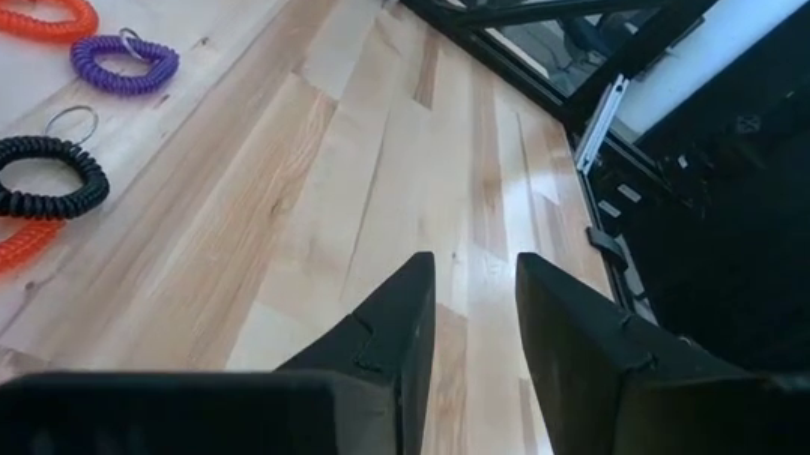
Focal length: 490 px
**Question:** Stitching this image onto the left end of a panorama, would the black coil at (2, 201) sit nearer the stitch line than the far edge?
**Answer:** no

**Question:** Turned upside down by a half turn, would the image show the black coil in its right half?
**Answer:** yes

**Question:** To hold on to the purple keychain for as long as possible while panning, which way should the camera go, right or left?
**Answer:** left

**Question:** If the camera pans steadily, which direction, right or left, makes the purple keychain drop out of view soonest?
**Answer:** right

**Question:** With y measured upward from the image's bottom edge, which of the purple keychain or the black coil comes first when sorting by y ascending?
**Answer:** the black coil

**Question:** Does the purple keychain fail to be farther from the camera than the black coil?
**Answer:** no

